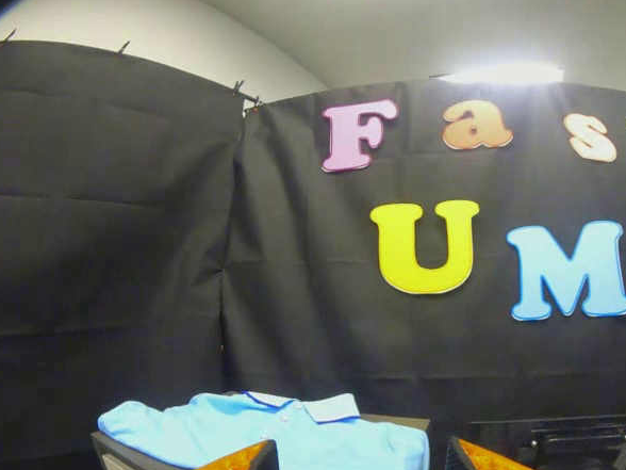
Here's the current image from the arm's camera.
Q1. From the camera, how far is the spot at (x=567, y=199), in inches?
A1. 32.2 in

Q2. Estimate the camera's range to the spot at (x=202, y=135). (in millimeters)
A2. 1147 mm

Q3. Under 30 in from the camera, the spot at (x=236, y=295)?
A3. No

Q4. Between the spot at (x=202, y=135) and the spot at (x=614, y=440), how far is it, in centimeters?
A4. 138.8 cm

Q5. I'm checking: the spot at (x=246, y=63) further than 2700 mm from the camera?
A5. No

